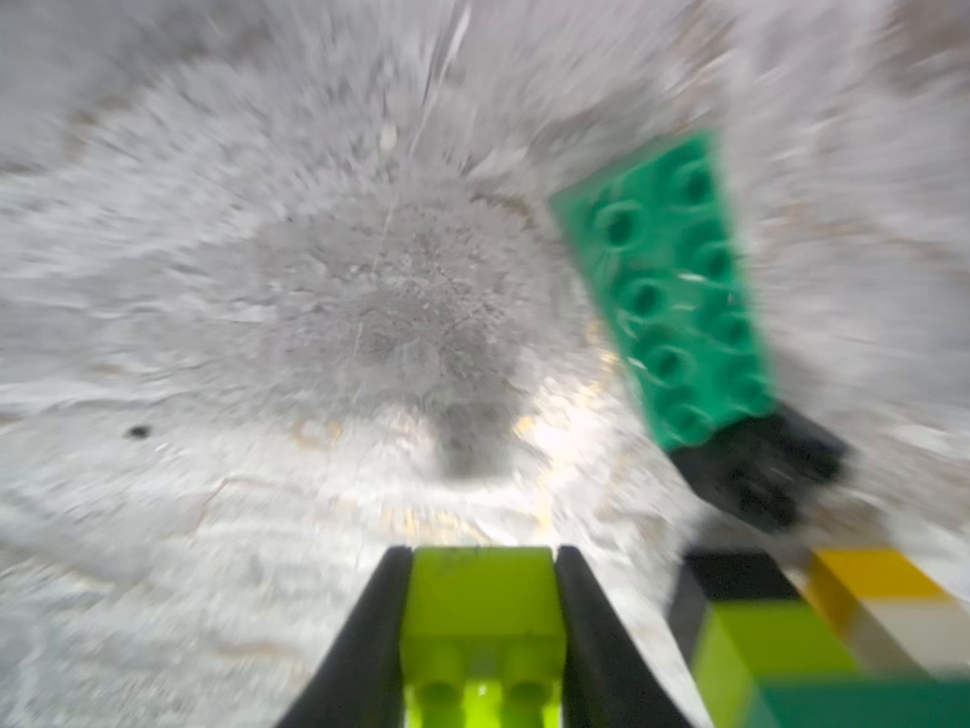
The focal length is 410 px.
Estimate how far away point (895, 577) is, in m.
0.14
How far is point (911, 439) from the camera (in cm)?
13.3
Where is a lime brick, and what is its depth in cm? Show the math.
Pixel: (767, 639)
Opposite edges: (694, 678), (824, 623)
Size in the image = sqrt((824 - 694)^2 + (678 - 623)^2) = 141 px
Actual size ≈ 4.2 cm
Depth = focal length * actual size / size in the image = 410 * 4.2 / 141 = 12.2 cm
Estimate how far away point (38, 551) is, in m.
0.13
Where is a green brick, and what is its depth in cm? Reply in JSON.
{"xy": [644, 220], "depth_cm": 8.5}
